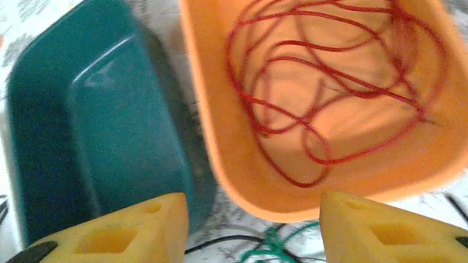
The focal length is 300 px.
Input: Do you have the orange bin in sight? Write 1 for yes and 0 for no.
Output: 1
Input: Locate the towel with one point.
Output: Not visible
